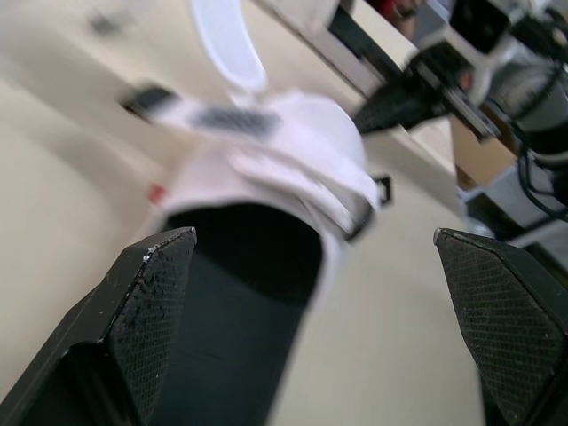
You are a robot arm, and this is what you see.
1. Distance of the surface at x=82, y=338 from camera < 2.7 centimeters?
no
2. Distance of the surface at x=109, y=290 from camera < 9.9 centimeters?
yes
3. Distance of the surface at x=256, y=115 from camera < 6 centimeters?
no
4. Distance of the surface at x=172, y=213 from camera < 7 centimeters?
no
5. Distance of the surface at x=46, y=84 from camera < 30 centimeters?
yes
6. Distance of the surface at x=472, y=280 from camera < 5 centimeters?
no
